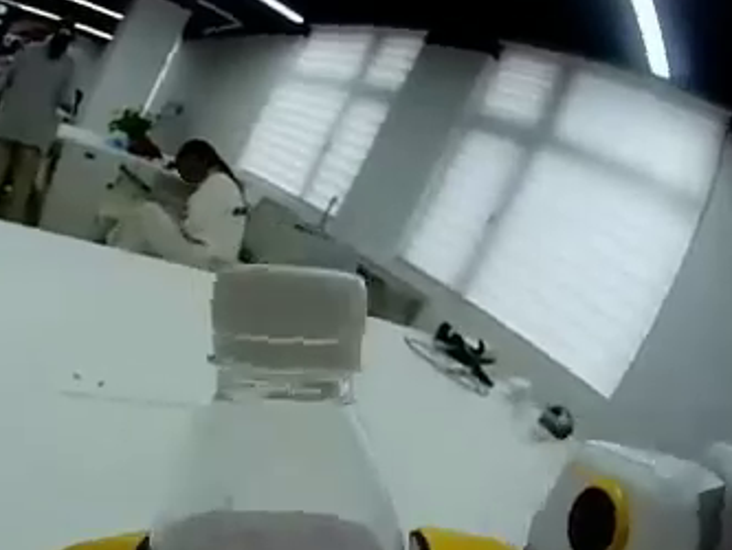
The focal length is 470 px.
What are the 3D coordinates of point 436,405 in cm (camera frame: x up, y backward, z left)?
(-34.2, -119.9, -19.5)

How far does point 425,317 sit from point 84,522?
9.371 ft

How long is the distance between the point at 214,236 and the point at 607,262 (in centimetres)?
218.9

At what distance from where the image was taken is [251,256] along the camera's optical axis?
257.3cm

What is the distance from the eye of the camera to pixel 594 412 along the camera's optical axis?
7.397 ft

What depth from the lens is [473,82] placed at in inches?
128.50

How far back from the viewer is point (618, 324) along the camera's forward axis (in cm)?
229.9

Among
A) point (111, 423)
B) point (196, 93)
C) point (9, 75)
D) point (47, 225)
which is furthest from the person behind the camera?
point (196, 93)

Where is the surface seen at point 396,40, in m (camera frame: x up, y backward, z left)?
(2.147, -3.894, -0.357)

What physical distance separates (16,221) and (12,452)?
9.645ft

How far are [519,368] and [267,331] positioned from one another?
2725mm

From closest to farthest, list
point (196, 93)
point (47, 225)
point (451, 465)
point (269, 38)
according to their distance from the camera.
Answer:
point (451, 465) → point (47, 225) → point (269, 38) → point (196, 93)

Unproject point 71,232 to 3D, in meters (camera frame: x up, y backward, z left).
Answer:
(0.373, -2.907, 2.124)

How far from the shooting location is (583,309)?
96.64 inches

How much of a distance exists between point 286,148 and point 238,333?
15.291 ft

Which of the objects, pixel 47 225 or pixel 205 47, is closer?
pixel 47 225

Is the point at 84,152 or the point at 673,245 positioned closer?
the point at 673,245

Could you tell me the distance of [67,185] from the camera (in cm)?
274.6

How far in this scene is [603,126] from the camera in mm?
2556

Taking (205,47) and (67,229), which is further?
(205,47)

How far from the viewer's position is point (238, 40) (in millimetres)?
5821

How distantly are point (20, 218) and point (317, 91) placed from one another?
119.51 inches

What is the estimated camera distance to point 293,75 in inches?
186.57
